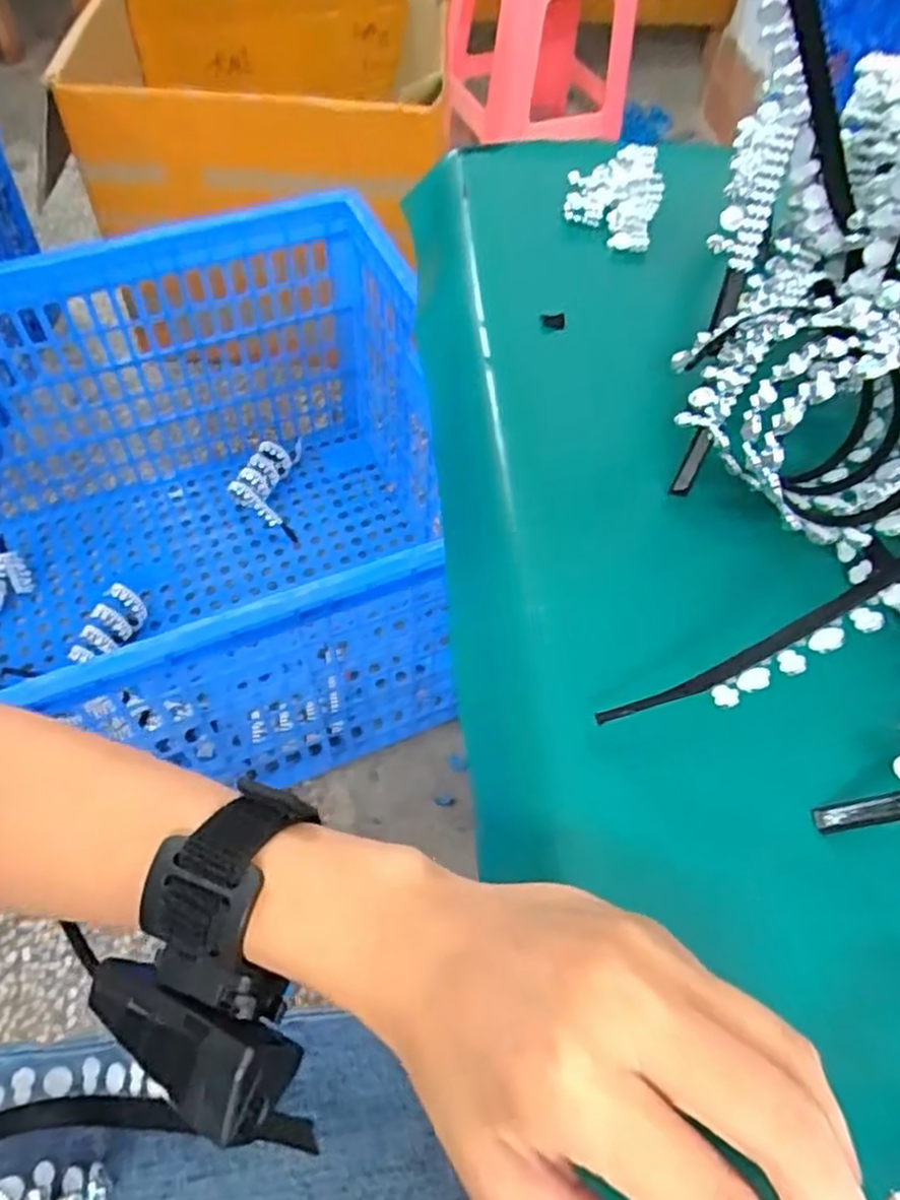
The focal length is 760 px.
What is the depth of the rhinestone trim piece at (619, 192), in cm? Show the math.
Endpoints: (634, 143), (634, 254)
Physical size ≈ 6.4 cm
Size in the image = 254 - 143 = 111 px
Distance = focal length × physical size / size in the image = 760 × 6.4 / 111 = 43.8 cm
